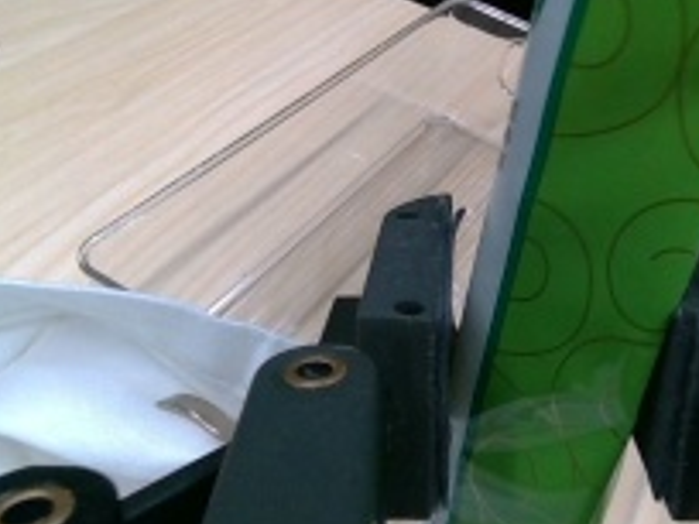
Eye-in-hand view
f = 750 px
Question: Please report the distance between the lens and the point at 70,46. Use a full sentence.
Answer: The distance between the lens and the point at 70,46 is 46.2 cm.

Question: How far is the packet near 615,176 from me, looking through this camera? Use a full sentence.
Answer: Relative to the camera, the packet near 615,176 sits at a depth of 7.3 cm.

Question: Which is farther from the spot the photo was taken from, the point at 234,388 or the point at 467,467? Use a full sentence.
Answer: Looking at the point at 234,388 and the point at 467,467, the one further back is the point at 234,388.

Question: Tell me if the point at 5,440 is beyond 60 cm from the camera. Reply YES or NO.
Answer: NO

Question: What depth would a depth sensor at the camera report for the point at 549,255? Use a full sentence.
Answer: The point at 549,255 lies at roughly 7.9 cm from the camera.

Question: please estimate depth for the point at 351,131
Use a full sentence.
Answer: The distance from the camera to the point at 351,131 is 43.0 cm.

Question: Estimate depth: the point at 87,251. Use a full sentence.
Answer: Seen from the camera, the point at 87,251 lies at a depth of 34.2 cm.

